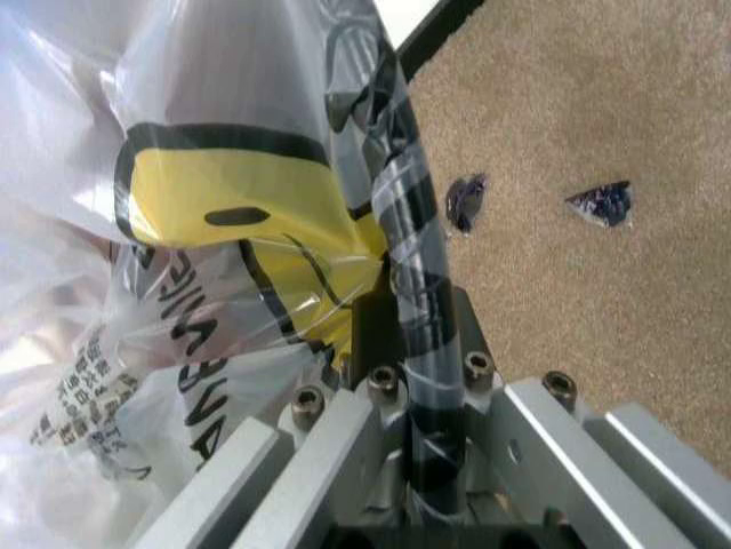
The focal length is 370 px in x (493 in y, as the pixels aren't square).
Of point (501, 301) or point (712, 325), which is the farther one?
point (501, 301)

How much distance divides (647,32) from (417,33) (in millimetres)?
271

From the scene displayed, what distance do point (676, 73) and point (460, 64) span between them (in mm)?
247

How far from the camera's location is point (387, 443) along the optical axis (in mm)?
88

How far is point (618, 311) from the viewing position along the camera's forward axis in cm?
38.2

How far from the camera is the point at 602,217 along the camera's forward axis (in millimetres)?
405

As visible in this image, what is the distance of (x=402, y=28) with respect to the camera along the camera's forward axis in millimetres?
508

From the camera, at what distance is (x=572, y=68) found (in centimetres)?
44.8

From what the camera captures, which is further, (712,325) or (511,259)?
(511,259)

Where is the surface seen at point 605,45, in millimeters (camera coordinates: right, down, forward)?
(289, -206, 433)

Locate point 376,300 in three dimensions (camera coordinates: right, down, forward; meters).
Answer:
(0.005, 0.006, 0.124)

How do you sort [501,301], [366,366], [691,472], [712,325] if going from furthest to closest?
[501,301], [712,325], [366,366], [691,472]

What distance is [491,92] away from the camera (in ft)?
1.634

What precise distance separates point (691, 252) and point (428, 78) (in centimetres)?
35.9

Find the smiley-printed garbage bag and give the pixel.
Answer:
(218, 219)

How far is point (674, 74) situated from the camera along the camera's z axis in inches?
15.46

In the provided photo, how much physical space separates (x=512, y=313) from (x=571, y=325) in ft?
0.204

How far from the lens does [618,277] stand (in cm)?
38.8
